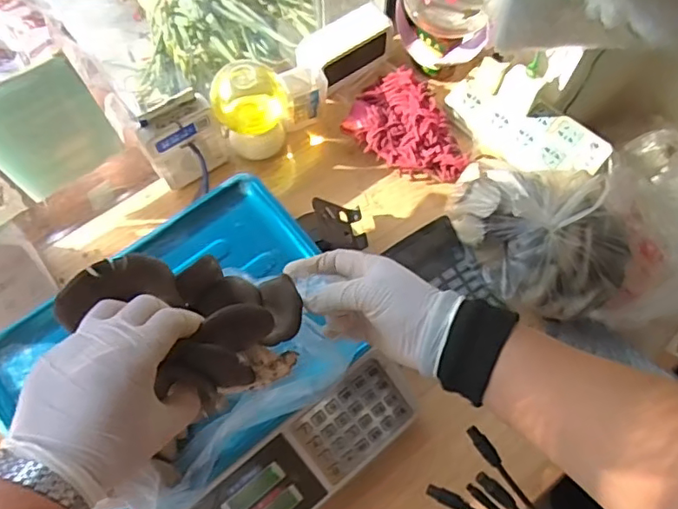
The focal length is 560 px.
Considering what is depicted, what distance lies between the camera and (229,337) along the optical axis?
1.376ft

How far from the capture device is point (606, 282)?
61.2cm

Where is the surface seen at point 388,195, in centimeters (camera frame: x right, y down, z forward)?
(6.7, -7.9, 76.1)

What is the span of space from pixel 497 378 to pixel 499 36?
0.33 meters

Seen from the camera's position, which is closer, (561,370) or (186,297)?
(561,370)

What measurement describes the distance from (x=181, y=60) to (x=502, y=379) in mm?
1484

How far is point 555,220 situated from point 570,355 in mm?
275

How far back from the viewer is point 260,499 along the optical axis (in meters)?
0.57

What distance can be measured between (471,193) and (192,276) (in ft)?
1.17

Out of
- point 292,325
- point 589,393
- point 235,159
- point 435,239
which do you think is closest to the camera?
point 589,393

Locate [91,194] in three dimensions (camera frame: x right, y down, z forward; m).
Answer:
(-0.439, -0.107, 1.026)

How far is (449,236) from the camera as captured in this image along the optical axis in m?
0.69

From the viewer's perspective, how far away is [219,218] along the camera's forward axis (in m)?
0.63

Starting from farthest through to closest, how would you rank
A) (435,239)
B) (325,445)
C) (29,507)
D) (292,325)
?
1. (435,239)
2. (325,445)
3. (292,325)
4. (29,507)

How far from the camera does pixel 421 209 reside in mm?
754

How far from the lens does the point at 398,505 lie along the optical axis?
62.6 cm

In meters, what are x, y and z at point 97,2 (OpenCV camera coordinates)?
(-0.976, -1.023, 2.340)

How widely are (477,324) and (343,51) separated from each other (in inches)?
19.52

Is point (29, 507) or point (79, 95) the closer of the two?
point (29, 507)

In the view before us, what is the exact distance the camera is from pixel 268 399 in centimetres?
50.0

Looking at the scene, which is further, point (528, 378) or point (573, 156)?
point (573, 156)

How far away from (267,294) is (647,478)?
11.39 inches

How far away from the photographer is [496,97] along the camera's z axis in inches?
30.62
